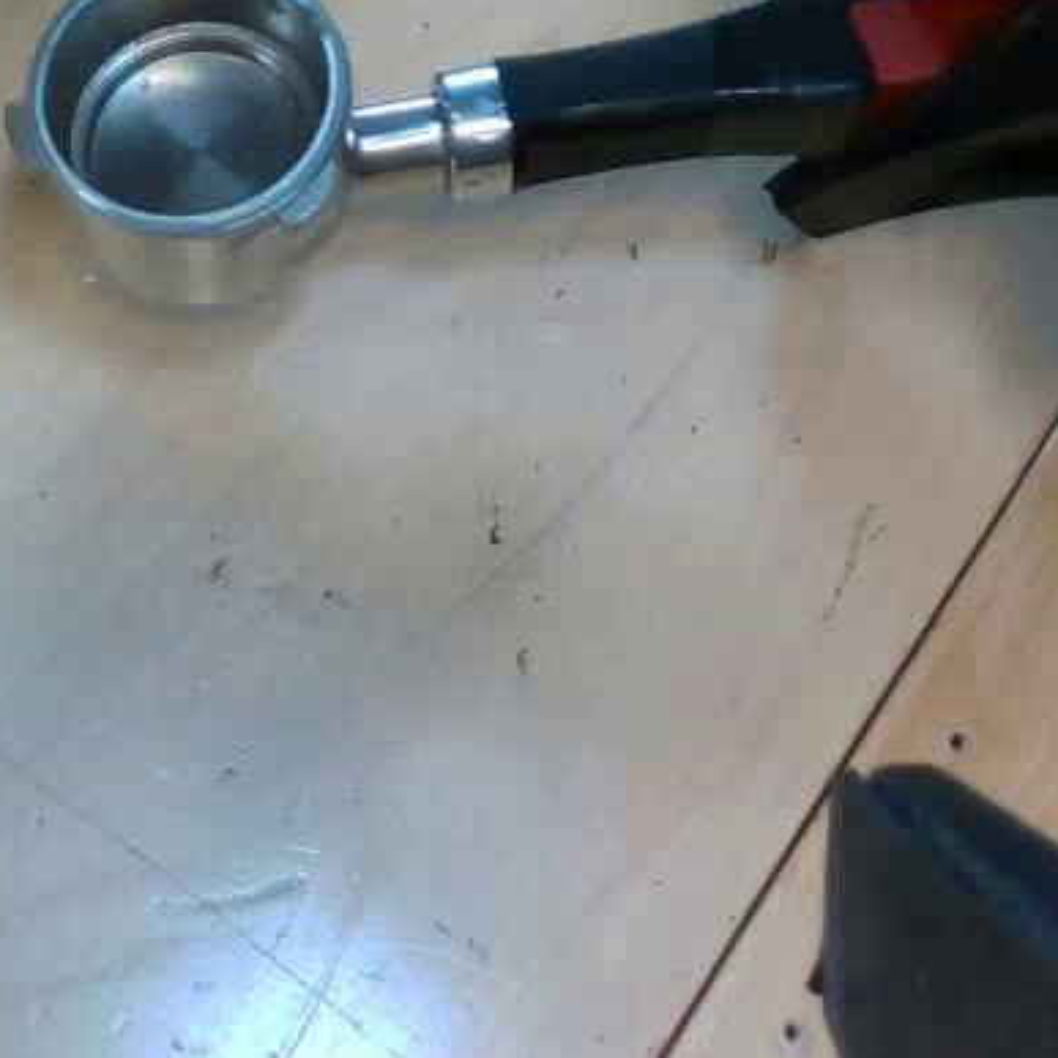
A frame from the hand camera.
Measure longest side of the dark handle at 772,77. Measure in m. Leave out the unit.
0.069
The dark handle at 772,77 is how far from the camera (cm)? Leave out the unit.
31.9
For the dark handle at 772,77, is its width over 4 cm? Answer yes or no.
no
